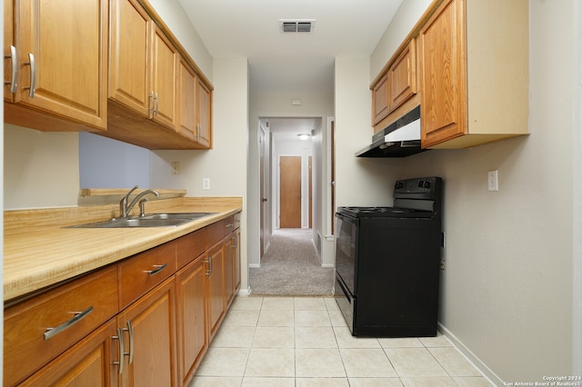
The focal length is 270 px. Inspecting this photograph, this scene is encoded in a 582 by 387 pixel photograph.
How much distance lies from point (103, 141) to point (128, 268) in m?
1.45

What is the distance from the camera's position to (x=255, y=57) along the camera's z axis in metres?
2.72

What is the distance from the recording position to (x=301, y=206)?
7609 millimetres

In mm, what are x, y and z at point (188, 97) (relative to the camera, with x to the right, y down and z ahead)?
(-825, -774, 2180)

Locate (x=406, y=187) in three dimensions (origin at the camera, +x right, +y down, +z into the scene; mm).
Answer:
(990, -51, 2326)

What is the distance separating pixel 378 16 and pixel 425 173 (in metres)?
1.30

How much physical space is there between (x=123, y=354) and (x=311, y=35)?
2520 millimetres

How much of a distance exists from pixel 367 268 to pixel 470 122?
1110mm

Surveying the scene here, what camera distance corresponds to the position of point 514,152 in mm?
1312

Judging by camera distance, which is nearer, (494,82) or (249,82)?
(494,82)

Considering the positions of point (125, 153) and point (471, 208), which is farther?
point (125, 153)

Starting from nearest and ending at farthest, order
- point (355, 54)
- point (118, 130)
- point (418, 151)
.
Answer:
point (118, 130)
point (418, 151)
point (355, 54)

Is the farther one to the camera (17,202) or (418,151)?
(418,151)

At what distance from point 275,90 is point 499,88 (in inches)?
106

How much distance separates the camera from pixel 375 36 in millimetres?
2395

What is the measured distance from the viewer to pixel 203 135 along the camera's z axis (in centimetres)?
249

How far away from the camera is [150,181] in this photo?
8.96ft

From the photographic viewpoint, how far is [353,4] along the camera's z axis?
79.0 inches

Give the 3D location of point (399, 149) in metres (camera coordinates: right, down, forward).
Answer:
(0.86, -0.35, 2.15)

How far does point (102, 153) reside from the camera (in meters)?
1.89

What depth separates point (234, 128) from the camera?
2.71 m

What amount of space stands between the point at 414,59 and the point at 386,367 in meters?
2.00

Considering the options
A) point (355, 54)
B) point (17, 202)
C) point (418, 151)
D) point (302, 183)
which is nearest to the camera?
point (17, 202)
